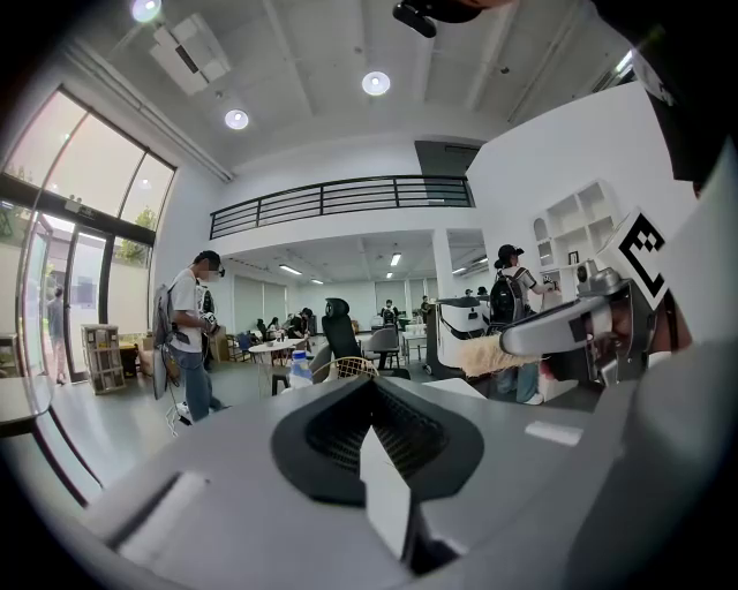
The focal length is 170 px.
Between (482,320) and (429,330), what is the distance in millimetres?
706

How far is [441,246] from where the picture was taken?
2.88 metres

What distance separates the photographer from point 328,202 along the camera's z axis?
3254 mm

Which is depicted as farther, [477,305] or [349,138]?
[349,138]

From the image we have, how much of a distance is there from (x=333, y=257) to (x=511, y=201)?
13.201 ft

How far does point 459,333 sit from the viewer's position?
1857 millimetres

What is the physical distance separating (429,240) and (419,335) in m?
2.19

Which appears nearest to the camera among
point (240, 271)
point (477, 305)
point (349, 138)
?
point (477, 305)

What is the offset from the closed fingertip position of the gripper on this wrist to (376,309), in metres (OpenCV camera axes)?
(0.283, 0.500, 5.647)

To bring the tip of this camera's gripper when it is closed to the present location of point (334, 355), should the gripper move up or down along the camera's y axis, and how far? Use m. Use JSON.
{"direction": "down", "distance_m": 0.403}

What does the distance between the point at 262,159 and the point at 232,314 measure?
13.490 feet

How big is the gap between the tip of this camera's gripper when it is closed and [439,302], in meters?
2.21

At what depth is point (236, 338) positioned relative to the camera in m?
3.68

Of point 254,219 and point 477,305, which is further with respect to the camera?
point 254,219

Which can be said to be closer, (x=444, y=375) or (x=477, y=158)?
(x=444, y=375)

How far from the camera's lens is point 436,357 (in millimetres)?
2133

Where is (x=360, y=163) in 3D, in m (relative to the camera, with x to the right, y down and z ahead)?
(-0.162, -2.854, 3.295)

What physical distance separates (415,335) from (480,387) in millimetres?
1330

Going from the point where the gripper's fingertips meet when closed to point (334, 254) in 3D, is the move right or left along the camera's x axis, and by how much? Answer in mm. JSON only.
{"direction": "left", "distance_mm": 849}

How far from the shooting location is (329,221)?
9.952 feet

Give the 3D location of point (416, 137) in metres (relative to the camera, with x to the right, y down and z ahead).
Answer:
(1.145, -3.631, 3.178)

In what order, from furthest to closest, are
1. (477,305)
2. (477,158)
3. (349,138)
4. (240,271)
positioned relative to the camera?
(240,271), (349,138), (477,158), (477,305)

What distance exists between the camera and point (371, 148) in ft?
10.83

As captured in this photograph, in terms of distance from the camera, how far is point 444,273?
2851 mm

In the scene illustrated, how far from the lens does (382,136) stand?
3174 mm

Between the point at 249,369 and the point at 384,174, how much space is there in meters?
4.82

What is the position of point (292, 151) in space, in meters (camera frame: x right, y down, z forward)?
(-1.837, -3.456, 3.352)
